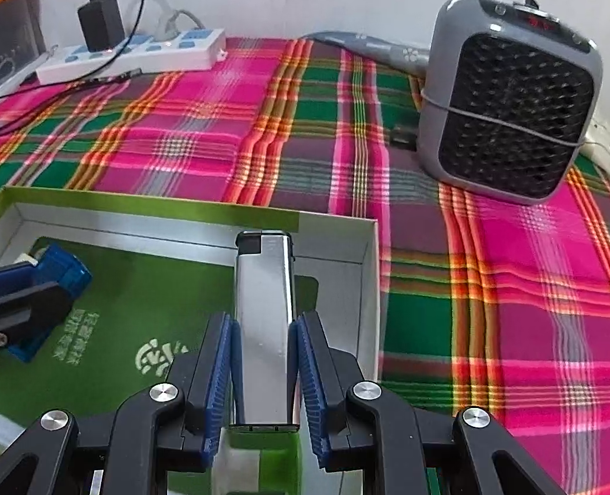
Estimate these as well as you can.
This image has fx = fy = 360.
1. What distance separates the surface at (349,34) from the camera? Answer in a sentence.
It's 37.8 cm away.
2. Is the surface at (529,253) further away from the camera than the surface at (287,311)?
Yep.
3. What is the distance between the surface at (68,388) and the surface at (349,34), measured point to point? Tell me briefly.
roughly 43.7 cm
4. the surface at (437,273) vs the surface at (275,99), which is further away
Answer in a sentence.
That would be the surface at (275,99).
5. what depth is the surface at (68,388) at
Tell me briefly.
About 14.1 cm.
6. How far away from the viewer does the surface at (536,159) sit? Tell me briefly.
Maybe 19.5 cm.
